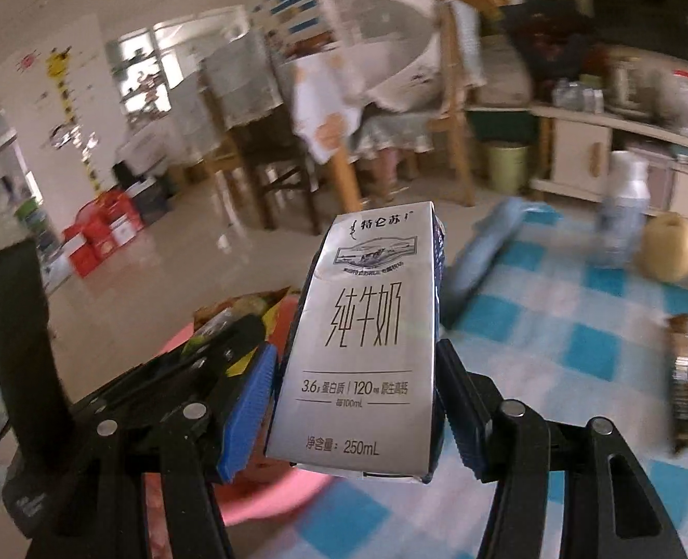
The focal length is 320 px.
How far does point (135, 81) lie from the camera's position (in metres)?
2.600

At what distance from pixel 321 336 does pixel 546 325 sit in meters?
0.245

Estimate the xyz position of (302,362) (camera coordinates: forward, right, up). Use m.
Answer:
(0.114, -0.015, -0.030)

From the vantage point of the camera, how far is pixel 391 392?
0.315 feet

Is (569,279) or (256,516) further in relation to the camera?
(569,279)

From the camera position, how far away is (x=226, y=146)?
139.4cm

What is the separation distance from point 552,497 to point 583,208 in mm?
1290

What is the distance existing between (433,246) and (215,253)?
1.688 metres

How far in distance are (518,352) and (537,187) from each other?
122.4 cm

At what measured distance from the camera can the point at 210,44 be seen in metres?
3.152

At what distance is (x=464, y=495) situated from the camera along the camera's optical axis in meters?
0.169

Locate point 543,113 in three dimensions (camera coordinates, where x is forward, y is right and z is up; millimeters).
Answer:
(945, 773, 643)

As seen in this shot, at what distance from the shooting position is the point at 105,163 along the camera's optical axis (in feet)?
7.273

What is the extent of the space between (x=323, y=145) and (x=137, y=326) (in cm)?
118.7

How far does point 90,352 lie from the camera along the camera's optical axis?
122.6 cm

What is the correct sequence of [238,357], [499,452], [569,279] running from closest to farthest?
[499,452]
[238,357]
[569,279]

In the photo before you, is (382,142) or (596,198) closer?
(596,198)

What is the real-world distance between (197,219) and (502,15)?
230.3 centimetres

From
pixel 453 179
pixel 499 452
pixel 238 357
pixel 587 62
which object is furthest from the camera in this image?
pixel 453 179

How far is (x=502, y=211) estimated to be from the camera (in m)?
0.393

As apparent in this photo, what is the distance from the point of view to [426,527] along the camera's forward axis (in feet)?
0.522

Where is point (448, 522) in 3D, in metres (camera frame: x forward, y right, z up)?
(0.157, 0.066, -0.162)
